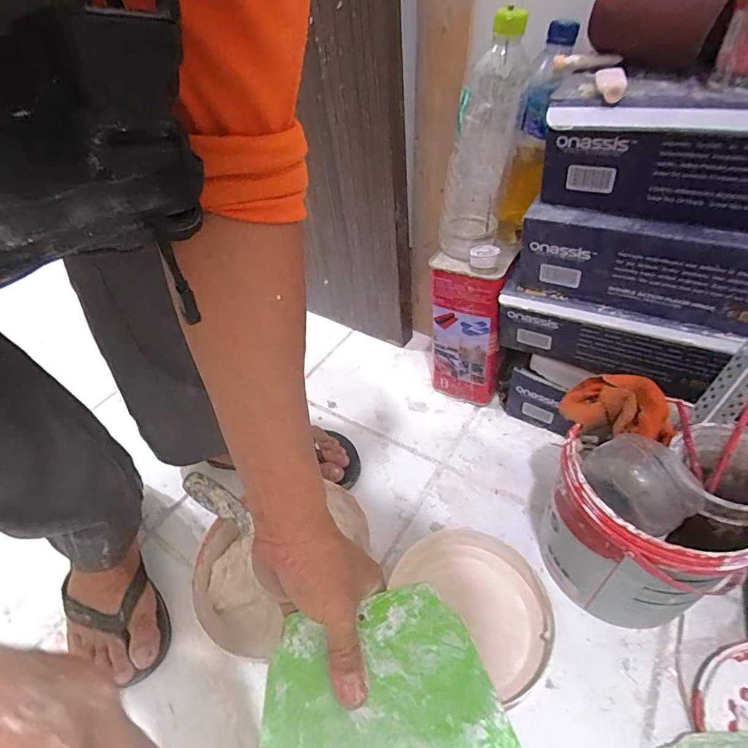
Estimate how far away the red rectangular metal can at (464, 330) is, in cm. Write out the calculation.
Edges: (460, 263), (449, 396)
True size ≈ 20.4 cm
Size in pixels = √((460 − 449)² + (396 − 263)²) = 133 px
Focal length ≈ 430 px
Distance = focal length × true size / size in pixels = 430 × 20.4 / 133 = 66.0 cm
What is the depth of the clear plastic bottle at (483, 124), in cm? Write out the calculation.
Edges: (505, 5), (466, 263)
True size ≈ 31.3 cm
Size in pixels = √((505 − 466)² + (263 − 5)²) = 261 px
Distance = focal length × true size / size in pixels = 430 × 31.3 / 261 = 51.6 cm
